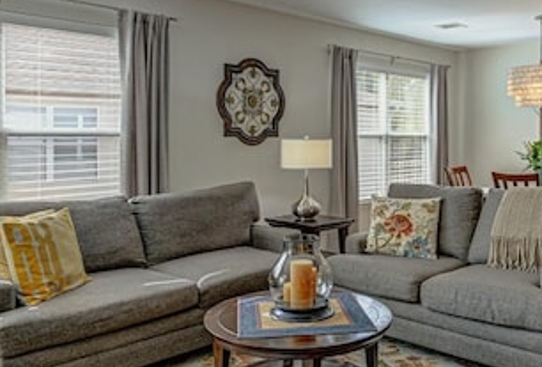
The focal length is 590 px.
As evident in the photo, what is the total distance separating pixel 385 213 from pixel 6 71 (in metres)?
2.65

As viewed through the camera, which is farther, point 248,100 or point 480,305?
point 248,100

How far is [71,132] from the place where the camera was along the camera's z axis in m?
4.26

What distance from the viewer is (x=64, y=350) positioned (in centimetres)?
301

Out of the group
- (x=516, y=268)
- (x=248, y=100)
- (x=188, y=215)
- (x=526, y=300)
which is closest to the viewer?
(x=526, y=300)

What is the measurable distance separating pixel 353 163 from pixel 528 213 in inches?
103

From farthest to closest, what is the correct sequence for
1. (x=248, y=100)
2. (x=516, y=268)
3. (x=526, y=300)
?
(x=248, y=100)
(x=516, y=268)
(x=526, y=300)

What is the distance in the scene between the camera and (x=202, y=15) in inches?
192

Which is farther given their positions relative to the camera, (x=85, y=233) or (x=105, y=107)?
(x=105, y=107)

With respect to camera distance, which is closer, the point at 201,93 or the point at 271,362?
the point at 271,362

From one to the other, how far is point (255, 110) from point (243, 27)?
733 mm

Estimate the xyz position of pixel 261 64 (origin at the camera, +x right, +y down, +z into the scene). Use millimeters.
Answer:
(-76, -1064, 5268)

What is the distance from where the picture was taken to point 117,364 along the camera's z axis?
3.19 m

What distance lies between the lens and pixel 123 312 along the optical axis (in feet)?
10.3

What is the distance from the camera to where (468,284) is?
3.22 meters

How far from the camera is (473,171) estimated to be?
7.57 meters

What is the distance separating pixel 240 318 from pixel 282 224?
75.8 inches

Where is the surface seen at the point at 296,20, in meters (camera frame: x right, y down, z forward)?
(0.25, -1.56, 5.57)

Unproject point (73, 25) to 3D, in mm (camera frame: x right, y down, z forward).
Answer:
(-1358, -1103, 4208)

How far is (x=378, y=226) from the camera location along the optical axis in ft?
13.4

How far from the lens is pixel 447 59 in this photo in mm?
7339

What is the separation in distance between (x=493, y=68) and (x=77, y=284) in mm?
5769

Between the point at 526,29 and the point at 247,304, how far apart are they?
15.3 ft
